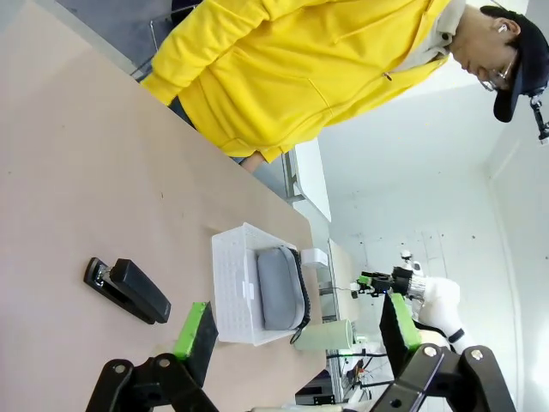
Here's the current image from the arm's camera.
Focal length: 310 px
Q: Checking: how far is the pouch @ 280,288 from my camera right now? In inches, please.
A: 26in
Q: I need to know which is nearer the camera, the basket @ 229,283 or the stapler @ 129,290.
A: the stapler
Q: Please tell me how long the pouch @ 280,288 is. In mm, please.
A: 192mm
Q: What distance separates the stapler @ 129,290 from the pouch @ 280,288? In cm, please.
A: 40cm
